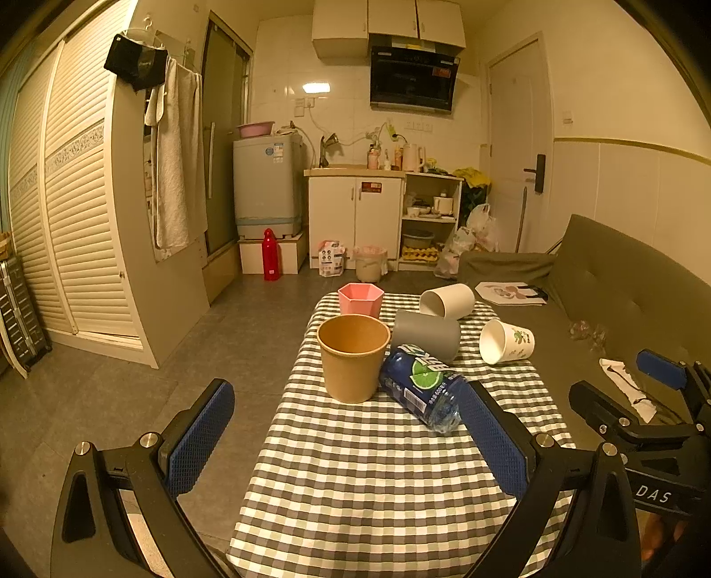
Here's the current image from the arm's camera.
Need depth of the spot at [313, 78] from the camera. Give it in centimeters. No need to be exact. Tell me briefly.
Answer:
It's about 179 cm away.
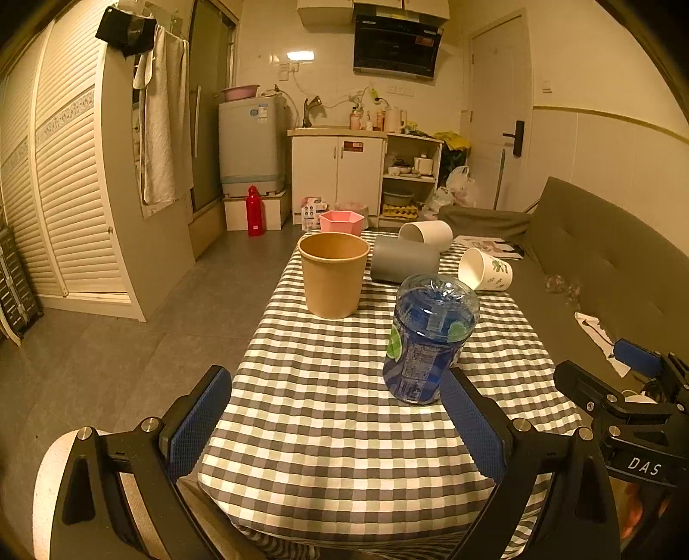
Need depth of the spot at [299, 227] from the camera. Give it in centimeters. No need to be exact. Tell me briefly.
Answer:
It's about 210 cm away.
